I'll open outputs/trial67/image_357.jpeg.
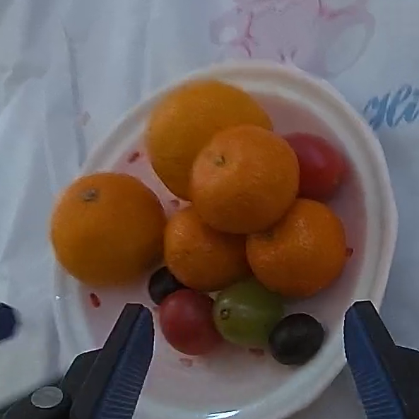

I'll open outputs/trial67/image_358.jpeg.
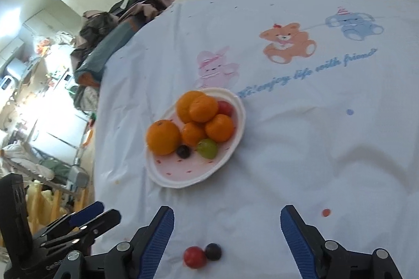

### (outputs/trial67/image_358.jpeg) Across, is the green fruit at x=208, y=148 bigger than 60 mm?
no

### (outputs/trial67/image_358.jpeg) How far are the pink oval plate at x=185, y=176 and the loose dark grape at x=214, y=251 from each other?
128 mm

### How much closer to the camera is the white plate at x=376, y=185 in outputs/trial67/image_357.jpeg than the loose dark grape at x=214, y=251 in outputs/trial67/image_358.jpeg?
40 mm

